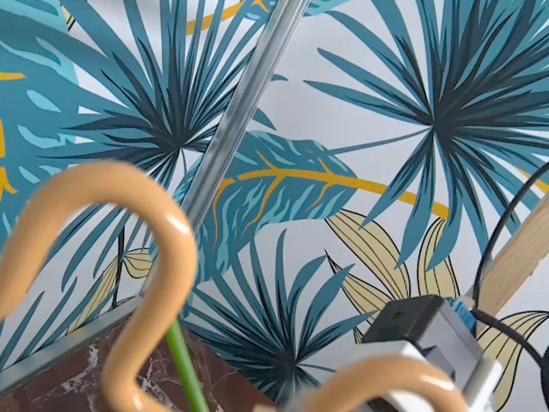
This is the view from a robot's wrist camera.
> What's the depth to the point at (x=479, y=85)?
approximately 64.2 centimetres
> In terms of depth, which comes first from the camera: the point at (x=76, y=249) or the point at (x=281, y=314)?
the point at (x=76, y=249)
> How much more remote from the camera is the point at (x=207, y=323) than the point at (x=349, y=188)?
approximately 10.7 centimetres
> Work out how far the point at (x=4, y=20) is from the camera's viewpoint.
approximately 30.4 centimetres
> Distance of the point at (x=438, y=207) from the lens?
approximately 67.4 centimetres
